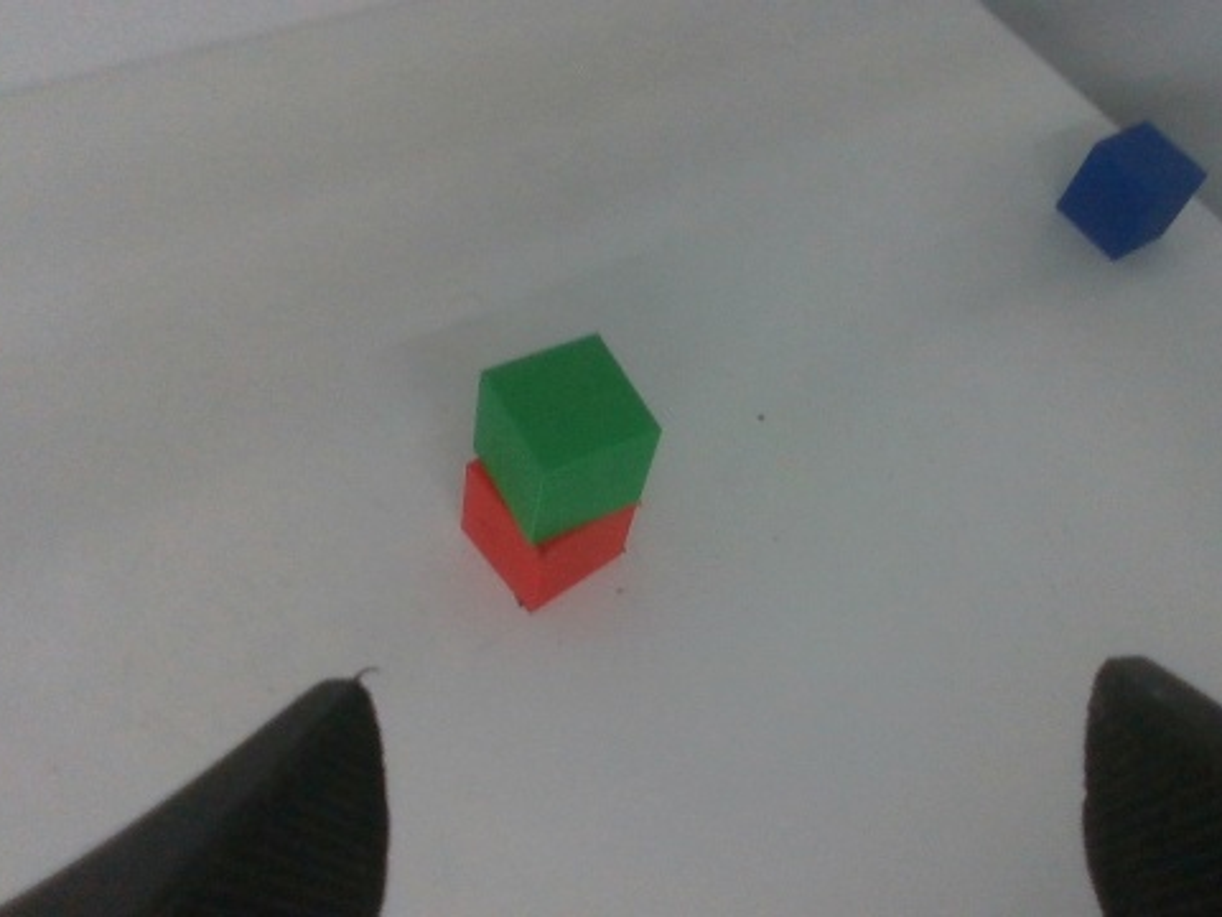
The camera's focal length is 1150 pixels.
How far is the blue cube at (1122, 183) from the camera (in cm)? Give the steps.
Actual span ≈ 5.9 cm
Edge pixels: (1090, 155), (1167, 223)
Apparent span = sqrt((1167 - 1090)^2 + (223 - 155)^2) = 103 px
Depth = focal length * actual span / apparent span = 1150 * 5.9 / 103 = 65.9 cm
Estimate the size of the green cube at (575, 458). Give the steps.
Actual span ≈ 6.9 cm
Edge pixels: (532, 354), (599, 516)
Apparent span = sqrt((599 - 532)^2 + (516 - 354)^2) = 175 px
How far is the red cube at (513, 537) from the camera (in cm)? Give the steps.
Actual span ≈ 6.3 cm
Edge pixels: (462, 523), (604, 564)
Apparent span = sqrt((604 - 462)^2 + (564 - 523)^2) = 148 px
Depth = focal length * actual span / apparent span = 1150 * 6.3 / 148 = 49.0 cm
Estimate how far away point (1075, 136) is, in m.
0.762
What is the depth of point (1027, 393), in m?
0.623
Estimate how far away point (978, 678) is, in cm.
51.6
